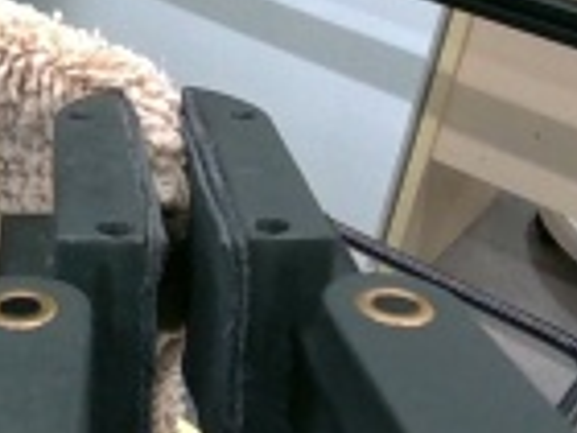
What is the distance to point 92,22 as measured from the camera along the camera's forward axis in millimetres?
1692

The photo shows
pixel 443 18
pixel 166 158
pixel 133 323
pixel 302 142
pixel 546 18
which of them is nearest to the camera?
pixel 133 323

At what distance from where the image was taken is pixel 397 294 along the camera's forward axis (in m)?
0.075

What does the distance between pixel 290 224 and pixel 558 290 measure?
180.6cm

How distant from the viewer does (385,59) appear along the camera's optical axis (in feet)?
4.638

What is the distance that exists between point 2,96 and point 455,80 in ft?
4.360

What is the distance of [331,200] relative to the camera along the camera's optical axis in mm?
1563

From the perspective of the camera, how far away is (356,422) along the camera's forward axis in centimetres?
6.7

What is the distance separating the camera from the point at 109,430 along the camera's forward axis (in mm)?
76

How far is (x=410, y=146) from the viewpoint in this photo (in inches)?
57.90

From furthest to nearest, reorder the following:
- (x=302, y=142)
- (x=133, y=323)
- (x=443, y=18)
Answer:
1. (x=302, y=142)
2. (x=443, y=18)
3. (x=133, y=323)

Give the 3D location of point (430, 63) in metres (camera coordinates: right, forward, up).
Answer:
(0.204, 1.392, 0.229)

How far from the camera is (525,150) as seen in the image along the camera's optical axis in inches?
55.43

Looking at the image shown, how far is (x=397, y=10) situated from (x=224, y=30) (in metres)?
0.316

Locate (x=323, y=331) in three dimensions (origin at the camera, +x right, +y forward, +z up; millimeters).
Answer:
(2, 73, -9)

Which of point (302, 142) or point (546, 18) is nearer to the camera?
point (546, 18)

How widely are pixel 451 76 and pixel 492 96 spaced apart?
0.064 metres

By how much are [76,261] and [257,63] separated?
1484 mm

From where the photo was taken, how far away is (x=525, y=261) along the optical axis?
1.884m

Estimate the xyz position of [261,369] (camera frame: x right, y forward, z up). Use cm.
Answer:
(-0.3, 8.3, -1.3)

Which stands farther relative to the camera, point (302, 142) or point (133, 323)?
point (302, 142)

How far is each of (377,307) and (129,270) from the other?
0.020 metres

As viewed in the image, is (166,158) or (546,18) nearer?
(166,158)
